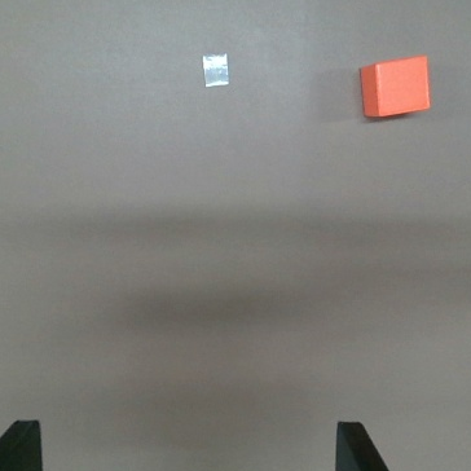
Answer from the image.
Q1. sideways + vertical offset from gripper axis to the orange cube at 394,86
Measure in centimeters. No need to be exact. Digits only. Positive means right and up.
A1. [17, 18]

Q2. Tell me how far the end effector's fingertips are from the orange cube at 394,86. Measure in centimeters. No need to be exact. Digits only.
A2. 41

